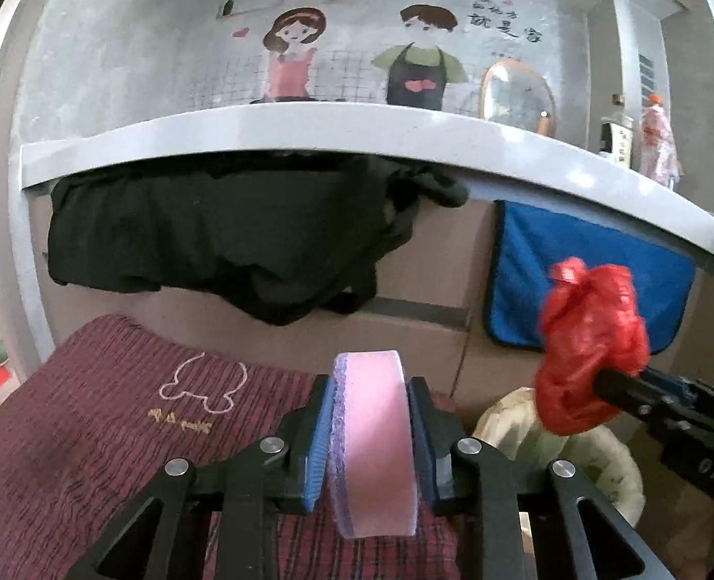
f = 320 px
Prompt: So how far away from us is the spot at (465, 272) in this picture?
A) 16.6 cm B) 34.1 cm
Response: B)

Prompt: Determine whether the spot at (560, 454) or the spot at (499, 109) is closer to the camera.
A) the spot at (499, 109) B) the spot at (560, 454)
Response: B)

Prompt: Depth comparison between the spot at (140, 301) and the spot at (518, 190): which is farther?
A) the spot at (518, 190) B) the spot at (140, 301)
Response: B)

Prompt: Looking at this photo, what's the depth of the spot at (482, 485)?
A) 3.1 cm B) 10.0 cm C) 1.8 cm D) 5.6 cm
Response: D)

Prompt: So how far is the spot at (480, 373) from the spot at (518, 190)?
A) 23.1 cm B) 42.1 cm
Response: A)

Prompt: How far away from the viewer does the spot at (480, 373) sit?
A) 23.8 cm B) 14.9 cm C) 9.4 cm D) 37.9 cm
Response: D)

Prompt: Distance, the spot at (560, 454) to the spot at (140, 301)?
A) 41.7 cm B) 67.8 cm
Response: B)

